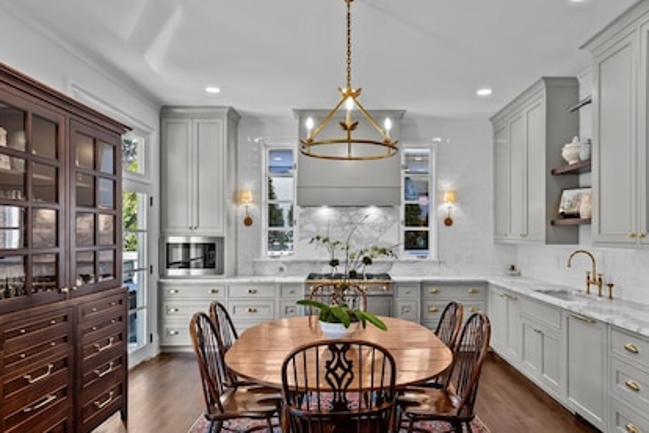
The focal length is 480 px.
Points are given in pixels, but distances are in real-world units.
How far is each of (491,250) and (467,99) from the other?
6.44 feet

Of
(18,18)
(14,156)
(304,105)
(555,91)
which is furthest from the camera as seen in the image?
(304,105)

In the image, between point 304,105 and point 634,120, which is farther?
point 304,105

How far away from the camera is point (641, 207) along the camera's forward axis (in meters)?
2.85

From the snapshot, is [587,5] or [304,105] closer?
[587,5]

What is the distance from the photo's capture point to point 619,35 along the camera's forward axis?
122 inches

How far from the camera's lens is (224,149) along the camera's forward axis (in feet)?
18.5

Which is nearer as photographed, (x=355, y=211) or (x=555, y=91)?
(x=555, y=91)

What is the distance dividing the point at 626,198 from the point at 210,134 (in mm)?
4322

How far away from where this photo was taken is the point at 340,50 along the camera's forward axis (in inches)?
151

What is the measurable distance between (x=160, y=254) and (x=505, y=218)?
401 cm

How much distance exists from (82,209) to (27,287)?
672 millimetres

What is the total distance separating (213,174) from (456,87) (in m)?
2.87

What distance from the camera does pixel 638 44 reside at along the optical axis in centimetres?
291

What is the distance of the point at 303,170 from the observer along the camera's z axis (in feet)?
18.6

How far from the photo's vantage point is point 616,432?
2786 millimetres

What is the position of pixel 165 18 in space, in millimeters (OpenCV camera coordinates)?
(-1051, -1321, 3330)

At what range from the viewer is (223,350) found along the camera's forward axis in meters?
2.97

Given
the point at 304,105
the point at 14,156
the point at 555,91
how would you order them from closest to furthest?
the point at 14,156
the point at 555,91
the point at 304,105

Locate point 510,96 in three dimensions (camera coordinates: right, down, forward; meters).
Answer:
(1.99, -1.27, 4.98)

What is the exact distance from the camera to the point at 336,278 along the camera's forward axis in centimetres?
563

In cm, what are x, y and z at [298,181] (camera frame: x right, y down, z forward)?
(-29, -41, 568)

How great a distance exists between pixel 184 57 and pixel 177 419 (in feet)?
9.40
